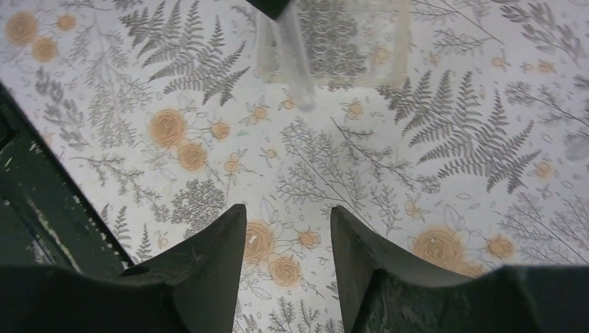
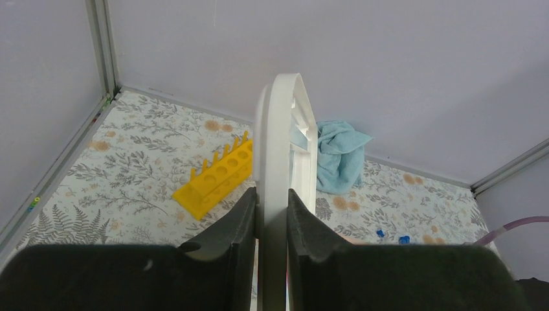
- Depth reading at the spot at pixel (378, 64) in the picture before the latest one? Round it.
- 0.32 m
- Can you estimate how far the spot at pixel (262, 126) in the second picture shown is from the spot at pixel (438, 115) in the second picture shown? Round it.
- 0.77 m
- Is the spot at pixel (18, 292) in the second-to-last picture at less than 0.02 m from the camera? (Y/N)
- N
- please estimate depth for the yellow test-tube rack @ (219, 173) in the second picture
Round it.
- 0.55 m
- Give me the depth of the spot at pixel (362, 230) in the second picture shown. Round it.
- 0.68 m
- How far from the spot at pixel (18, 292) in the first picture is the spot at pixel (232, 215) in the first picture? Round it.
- 0.10 m
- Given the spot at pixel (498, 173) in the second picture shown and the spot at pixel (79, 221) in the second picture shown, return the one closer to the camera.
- the spot at pixel (79, 221) in the second picture shown
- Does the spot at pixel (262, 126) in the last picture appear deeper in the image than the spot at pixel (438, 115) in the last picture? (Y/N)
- N
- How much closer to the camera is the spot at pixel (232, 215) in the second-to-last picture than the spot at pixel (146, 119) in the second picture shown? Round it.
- 0.55 m
